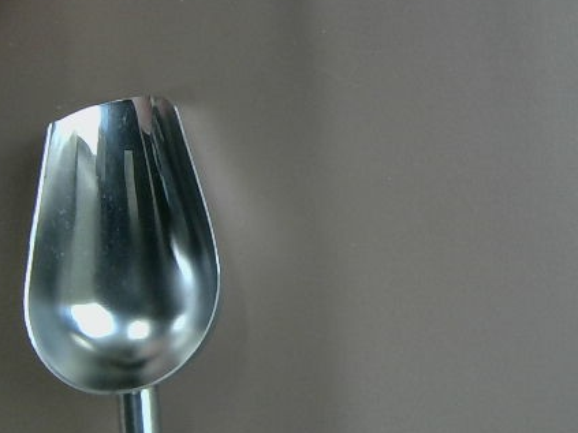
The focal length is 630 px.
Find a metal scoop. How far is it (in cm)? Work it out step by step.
Position in the image: (120, 264)
Opposite edges: (26, 277), (219, 297)
Size in pixels = √((219 - 26)² + (297 - 277)²) = 194 px
Physical size ≈ 9.8 cm
Distance from the camera = focal length × physical size / size in pixels = 630 × 9.8 / 194 = 31.8 cm
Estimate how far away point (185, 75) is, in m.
0.343
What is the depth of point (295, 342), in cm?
33.6
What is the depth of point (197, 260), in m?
0.310
